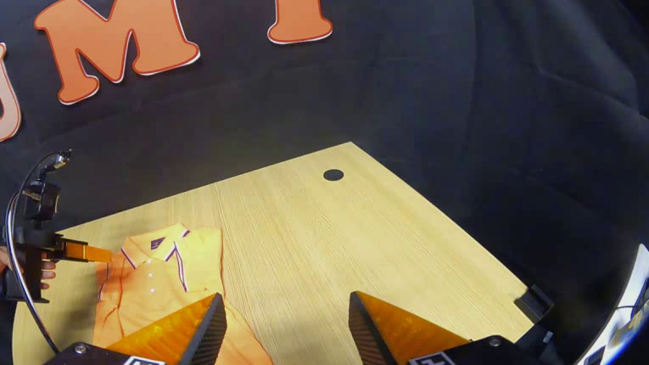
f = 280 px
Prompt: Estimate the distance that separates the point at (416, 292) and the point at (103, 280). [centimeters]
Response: 60.2

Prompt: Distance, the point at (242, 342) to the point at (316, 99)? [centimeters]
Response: 61.8

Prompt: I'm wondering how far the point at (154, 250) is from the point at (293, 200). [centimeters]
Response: 33.7

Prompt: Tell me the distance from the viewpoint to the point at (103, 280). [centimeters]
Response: 39.2

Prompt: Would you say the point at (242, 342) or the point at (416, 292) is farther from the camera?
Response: point at (416, 292)

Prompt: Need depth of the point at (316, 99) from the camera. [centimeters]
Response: 66.5

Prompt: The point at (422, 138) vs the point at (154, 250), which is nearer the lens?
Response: point at (154, 250)

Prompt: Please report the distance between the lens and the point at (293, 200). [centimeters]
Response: 62.2

